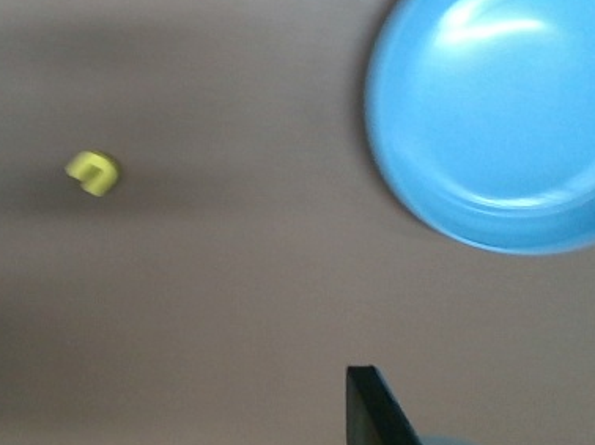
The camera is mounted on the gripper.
If I wanted my jaws lined up with the blue plate at 539,80, how far would I slide sideways (metres)? Return JSON. Count left as positive.
Answer: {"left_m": -0.216}
How far ahead along the tool axis is the blue plate at 539,80 from the TCP (metres)? Return JSON.
Answer: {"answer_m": 0.216}
